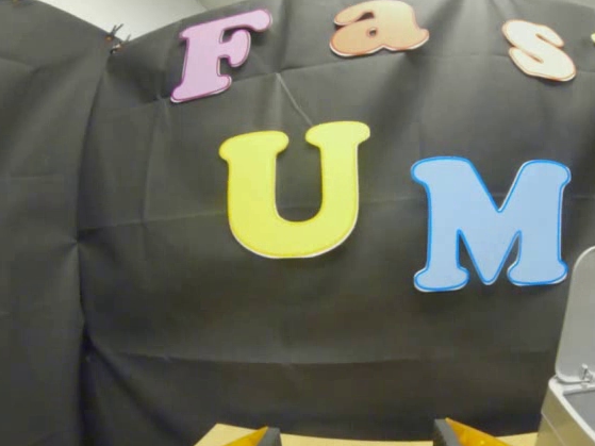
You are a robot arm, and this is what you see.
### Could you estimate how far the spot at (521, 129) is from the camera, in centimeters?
68.2 centimeters, roughly.

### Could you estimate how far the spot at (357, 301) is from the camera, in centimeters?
74.9 centimeters, roughly.

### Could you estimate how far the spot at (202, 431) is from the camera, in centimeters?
81.8 centimeters, roughly.

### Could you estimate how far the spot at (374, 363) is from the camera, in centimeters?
72.2 centimeters, roughly.

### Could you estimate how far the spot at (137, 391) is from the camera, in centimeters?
87.4 centimeters, roughly.

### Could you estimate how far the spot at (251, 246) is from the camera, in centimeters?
81.5 centimeters, roughly.

